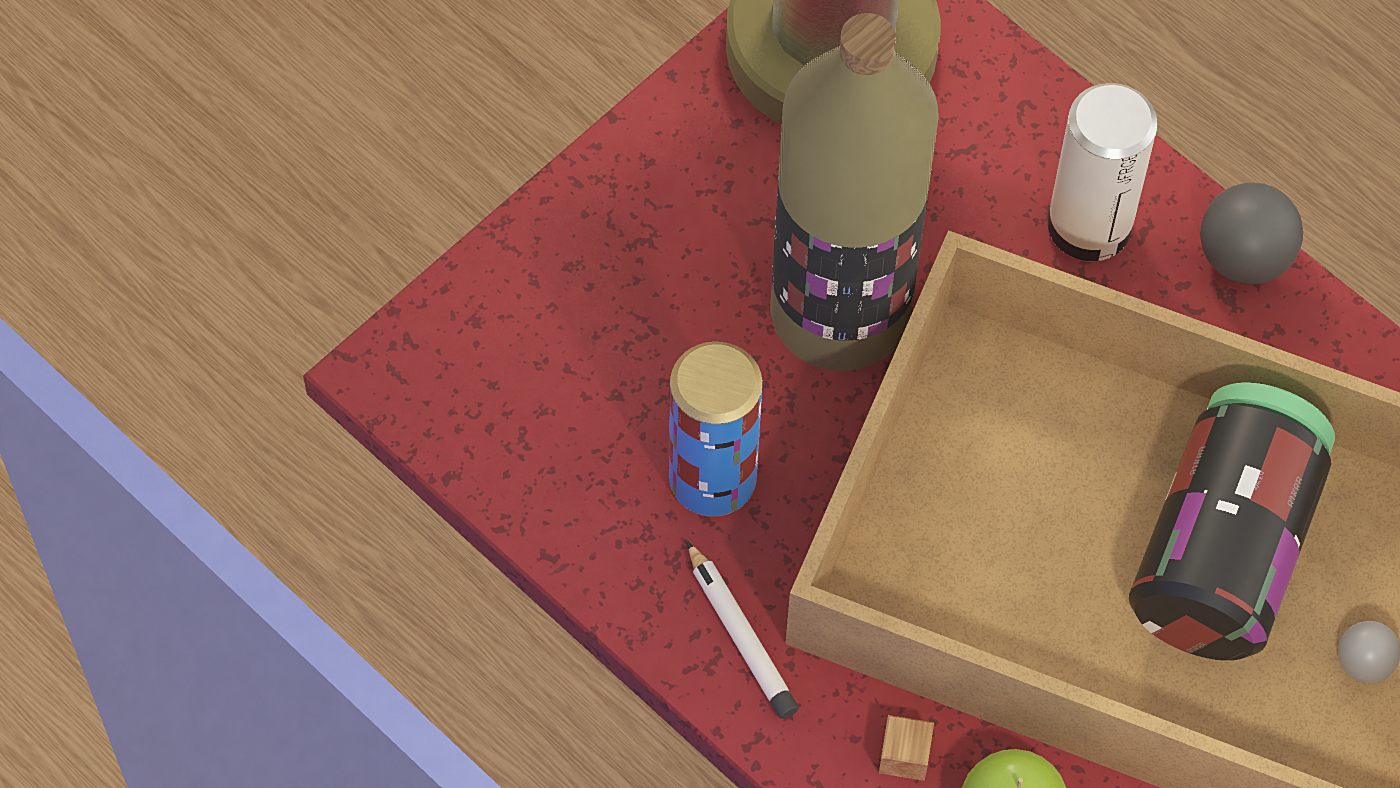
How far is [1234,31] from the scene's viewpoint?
10.928 ft

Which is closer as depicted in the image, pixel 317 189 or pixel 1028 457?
pixel 1028 457

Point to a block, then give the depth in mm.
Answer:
[906, 747], 2008 mm

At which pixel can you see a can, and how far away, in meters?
(714, 428), 1.992 meters

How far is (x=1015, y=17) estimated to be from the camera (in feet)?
10.94

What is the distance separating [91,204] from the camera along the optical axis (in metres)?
3.23

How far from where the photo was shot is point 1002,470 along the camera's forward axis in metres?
2.12

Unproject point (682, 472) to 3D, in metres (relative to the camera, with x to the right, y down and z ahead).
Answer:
(-0.010, 0.047, 2.062)

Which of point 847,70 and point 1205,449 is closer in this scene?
point 847,70

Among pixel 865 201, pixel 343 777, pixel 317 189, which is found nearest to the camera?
pixel 343 777

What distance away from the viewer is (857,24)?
1896mm

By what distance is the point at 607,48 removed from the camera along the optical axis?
3.31m

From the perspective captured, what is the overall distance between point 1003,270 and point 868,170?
0.20 meters

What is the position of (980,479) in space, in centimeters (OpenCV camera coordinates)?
(17.0, 5.2, 211.3)

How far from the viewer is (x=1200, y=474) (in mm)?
2035

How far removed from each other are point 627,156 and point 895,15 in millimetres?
192

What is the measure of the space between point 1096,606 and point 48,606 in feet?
4.14

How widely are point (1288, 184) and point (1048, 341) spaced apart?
115.9 centimetres

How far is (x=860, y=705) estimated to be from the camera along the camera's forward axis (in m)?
2.05
